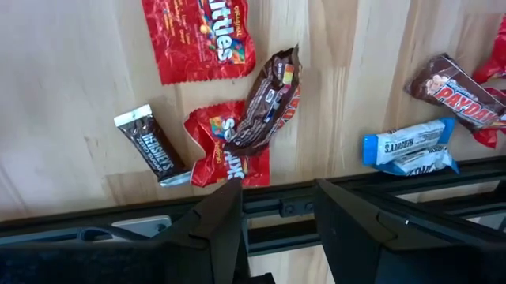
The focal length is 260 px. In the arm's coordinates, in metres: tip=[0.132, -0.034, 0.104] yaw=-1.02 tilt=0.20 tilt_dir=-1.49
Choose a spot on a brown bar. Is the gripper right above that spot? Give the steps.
Brown bar: pixel (269, 102)
Where the gripper would land: (246, 116)
Error right in the picture ≈ 0.017 m
Error up in the picture ≈ 0.012 m
Picture right, in the arm's axes = (cos(yaw), sin(yaw)) = (cos(-1.02), sin(-1.02)) = (0.523, -0.852)
Picture up, in the arm's axes = (-sin(yaw), cos(yaw)) = (0.852, 0.523)
Move = error right × picture right + error up × picture up = 0.017 × (0.523, -0.852) + 0.012 × (0.852, 0.523) = (0.019, -0.008) m
Goal = tip + move = (0.132, -0.034) + (0.019, -0.008) = (0.151, -0.042) m
Distance to move = √(0.019² + (-0.008)²) = 0.021 m
Lined up (within 0.02 m)? 0.021 ≥ 0.02, so no
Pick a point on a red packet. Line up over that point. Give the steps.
Red packet: pixel (209, 164)
Where the gripper would land: (246, 116)
Error right in the picture ≈ -0.031 m
Error up in the picture ≈ -0.041 m
Picture right, in the arm's axes = (cos(yaw), sin(yaw)) = (cos(-1.02), sin(-1.02)) = (0.523, -0.852)
Picture up, in the arm's axes = (-sin(yaw), cos(yaw)) = (0.852, 0.523)
Move = error right × picture right + error up × picture up = -0.031 × (0.523, -0.852) + (-0.041) × (0.852, 0.523) = (-0.051, 0.005) m
Goal = tip + move = (0.132, -0.034) + (-0.051, 0.005) = (0.081, -0.029) m
Distance to move = √((-0.051)² + 0.005²) = 0.051 m
Already lined up (within 0.02 m)? 0.051 ≥ 0.02, so no
